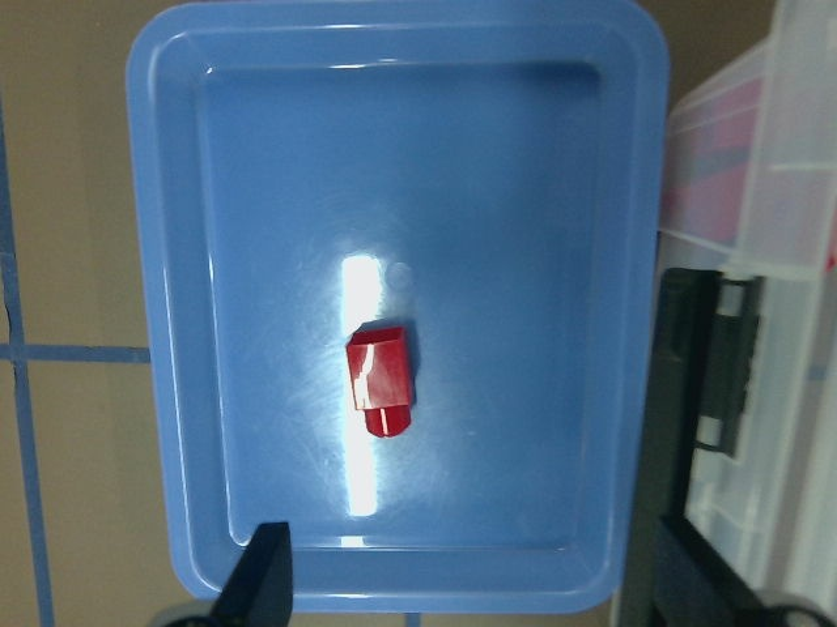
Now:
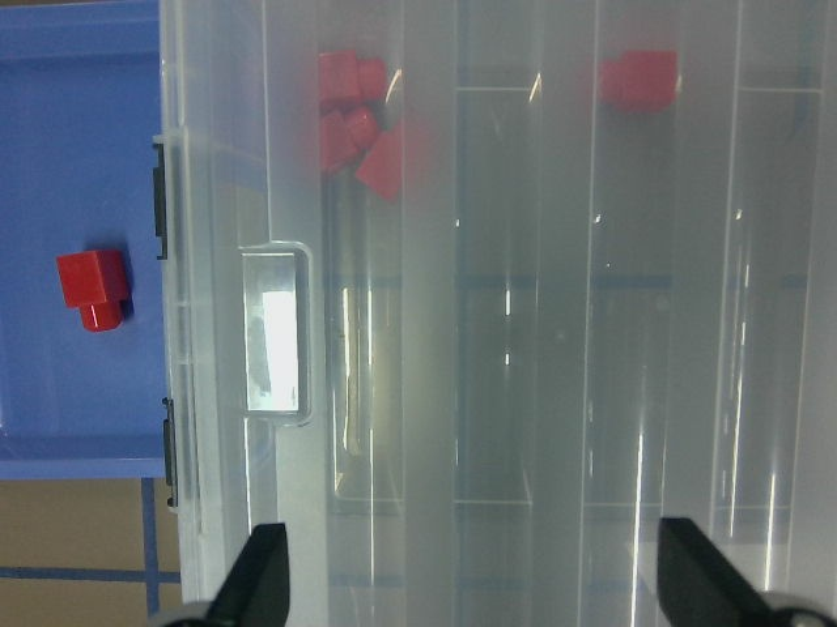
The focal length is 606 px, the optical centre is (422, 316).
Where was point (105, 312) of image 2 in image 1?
[397, 415]
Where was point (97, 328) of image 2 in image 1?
[386, 433]
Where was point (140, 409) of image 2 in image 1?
[418, 522]
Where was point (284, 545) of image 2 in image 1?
on the gripper
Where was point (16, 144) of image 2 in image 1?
[273, 185]
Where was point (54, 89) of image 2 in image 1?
[330, 112]
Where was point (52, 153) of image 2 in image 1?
[323, 199]
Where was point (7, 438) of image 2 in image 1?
hidden
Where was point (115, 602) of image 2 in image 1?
out of view
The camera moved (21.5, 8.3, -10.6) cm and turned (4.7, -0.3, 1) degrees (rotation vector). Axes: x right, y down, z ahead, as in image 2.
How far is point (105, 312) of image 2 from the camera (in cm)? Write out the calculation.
Same point in image 1: (397, 415)
Lens distortion: small
Without the rotation = (397, 415) rotated by (-4.7, 0.3, -1) degrees = (402, 467)
Disparity in x = 402 - 105 = 297 px
Pixels from centre = 402 - 422 = -20 px
Depth = (focal length * move right - pixels from centre * move ahead) / disparity = (606 * 21.5 - (-20) * (-10.6)) / 297 = (13029 - 212) / 297 = 12817 / 297 = 43.2 cm
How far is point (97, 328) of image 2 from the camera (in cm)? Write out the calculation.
Same point in image 1: (386, 433)
Lens distortion: small
Without the rotation = (386, 433) rotated by (-4.7, 0.3, -1) degrees = (391, 486)
Disparity in x = 391 - 97 = 294 px
Pixels from centre = 391 - 422 = -31 px
Depth = (focal length * move right - pixels from centre * move ahead) / disparity = (606 * 21.5 - (-31) * (-10.6)) / 294 = (13029 - 328.6) / 294 = 12700.4 / 294 = 43.2 cm
